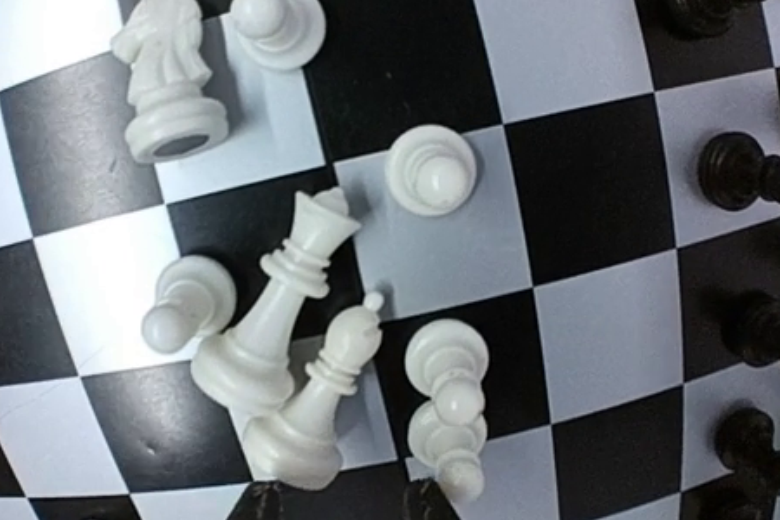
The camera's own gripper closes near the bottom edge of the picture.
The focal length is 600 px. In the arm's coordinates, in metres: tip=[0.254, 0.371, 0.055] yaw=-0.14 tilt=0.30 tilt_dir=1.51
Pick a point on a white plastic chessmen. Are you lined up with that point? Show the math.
White plastic chessmen: pixel (179, 122)
Where the gripper would land: (343, 474)
Error right in the image ~ -0.025 m
Error up in the image ~ 0.066 m
Image right, in the arm's axes = (cos(yaw), sin(yaw)) = (cos(-0.14), sin(-0.14)) = (0.990, -0.140)
Image up, in the arm's axes = (-sin(yaw), cos(yaw)) = (0.140, 0.990)
Move = error right * image right + error up * image up = -0.025 * (0.990, -0.140) + 0.066 * (0.140, 0.990) = (-0.016, 0.069) m
Goal = tip + move = (0.254, 0.371) + (-0.016, 0.069) = (0.238, 0.440) m
Length of the move = sqrt((-0.016)**2 + 0.069**2) = 0.071 m
Lined up (within 0.02 m)? 0.071 >= 0.02, so no
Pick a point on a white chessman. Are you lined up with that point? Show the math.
White chessman: pixel (292, 448)
Where the gripper would land: (343, 474)
Error right in the image ~ -0.009 m
Error up in the image ~ 0.009 m
Image right, in the arm's axes = (cos(yaw), sin(yaw)) = (cos(-0.14), sin(-0.14)) = (0.990, -0.140)
Image up, in the arm's axes = (-sin(yaw), cos(yaw)) = (0.140, 0.990)
Move = error right * image right + error up * image up = -0.009 * (0.990, -0.140) + 0.009 * (0.140, 0.990) = (-0.008, 0.010) m
Goal = tip + move = (0.254, 0.371) + (-0.008, 0.010) = (0.246, 0.381) m
Length of the move = sqrt((-0.008)**2 + 0.010**2) = 0.013 m
Lined up (within 0.02 m)? 0.013 < 0.02, so yes
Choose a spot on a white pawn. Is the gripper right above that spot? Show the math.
White pawn: pixel (446, 352)
Where the gripper would land: (343, 474)
Error right in the image ~ 0.019 m
Error up in the image ~ 0.024 m
Image right, in the arm's axes = (cos(yaw), sin(yaw)) = (cos(-0.14), sin(-0.14)) = (0.990, -0.140)
Image up, in the arm's axes = (-sin(yaw), cos(yaw)) = (0.140, 0.990)
Move = error right * image right + error up * image up = 0.019 * (0.990, -0.140) + 0.024 * (0.140, 0.990) = (0.022, 0.021) m
Goal = tip + move = (0.254, 0.371) + (0.022, 0.021) = (0.276, 0.392) m
Length of the move = sqrt(0.022**2 + 0.021**2) = 0.030 m
Lined up (within 0.02 m)? 0.030 >= 0.02, so no
